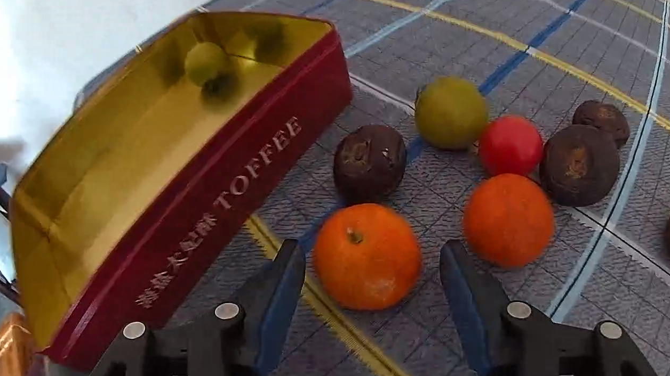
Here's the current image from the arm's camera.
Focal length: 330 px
Prompt: If the screen darkens row by row starting at the bottom, which of the brown fruit seen at x=580, y=165 or the orange fruit seen at x=367, y=254 goes dark first?
Response: the orange fruit

Prompt: If the brown fruit seen at x=580, y=165 had to be moved to sit on the centre marker, should it go left or right?
Response: left

Prompt: If objects in the photo were listed from top to bottom, which of the orange fruit seen at x=367, y=254 or the red fruit seen at x=509, y=144 would come earlier?
Response: the red fruit

Prompt: Which direction, right or left, would you tug the green fruit seen at x=449, y=105 to get it farther from the middle of the image?
Response: right

Prompt: Suppose the orange fruit seen at x=367, y=254 gets packed so it sits right over the red fruit seen at x=509, y=144. In the photo, does the orange fruit seen at x=367, y=254 move left or right?
Response: right

Prompt: If the image were wrongly displayed as its mirror image, which way would one look from the orange fruit seen at x=367, y=254 to find the brown fruit seen at x=580, y=165, left or right?
Response: left

